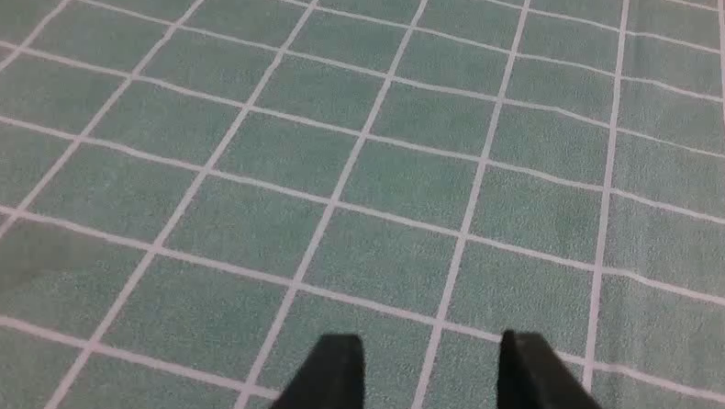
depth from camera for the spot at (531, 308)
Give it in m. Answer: About 0.212 meters
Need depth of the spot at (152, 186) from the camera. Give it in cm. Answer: About 23.1 centimeters
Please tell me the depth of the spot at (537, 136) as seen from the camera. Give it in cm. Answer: About 25.6 centimeters
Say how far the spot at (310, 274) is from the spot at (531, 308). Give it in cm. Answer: About 5.7 centimeters
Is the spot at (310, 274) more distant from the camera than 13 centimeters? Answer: Yes
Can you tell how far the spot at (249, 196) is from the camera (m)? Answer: About 0.230 meters
